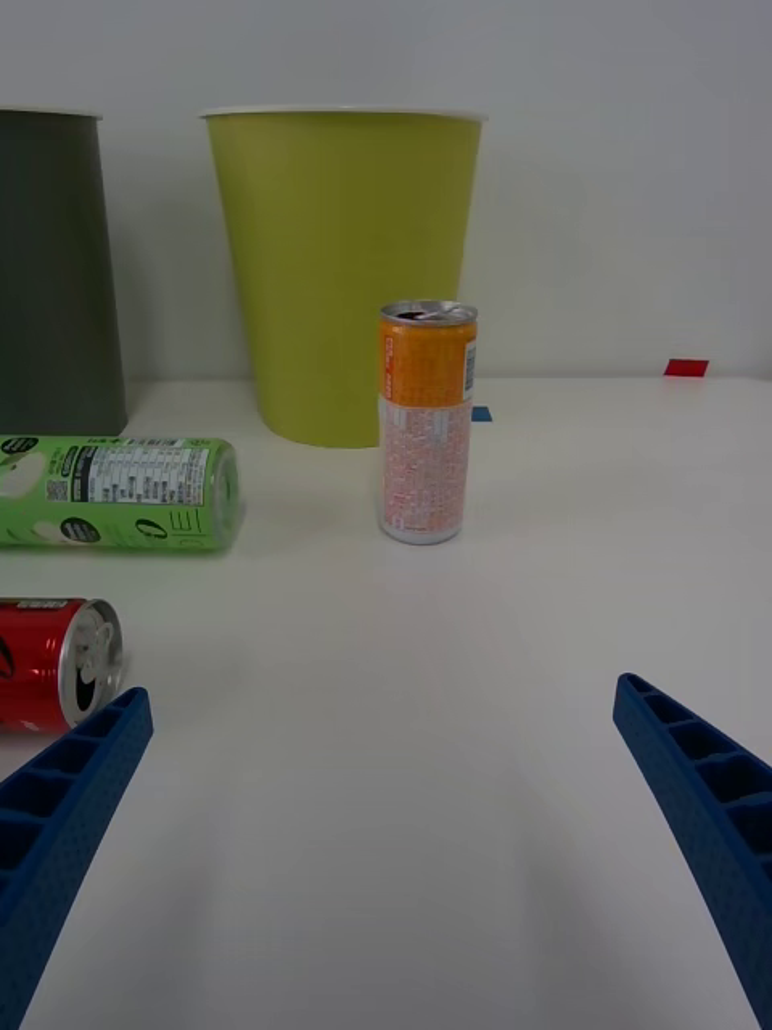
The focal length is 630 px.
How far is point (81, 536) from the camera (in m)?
0.353
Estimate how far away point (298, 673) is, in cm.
29.0
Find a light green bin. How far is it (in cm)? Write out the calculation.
Position in the image: (314, 227)
Endpoints: (344, 108), (344, 446)
Apparent size = 446 - 108 = 338 px
Actual size ≈ 22.8 cm
Depth = focal length × actual size / apparent size = 630 × 22.8 / 338 = 42.5 cm
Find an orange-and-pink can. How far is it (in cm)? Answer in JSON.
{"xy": [427, 362], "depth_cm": 32.2}
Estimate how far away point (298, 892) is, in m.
0.204
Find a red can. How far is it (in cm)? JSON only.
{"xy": [49, 667], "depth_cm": 23.2}
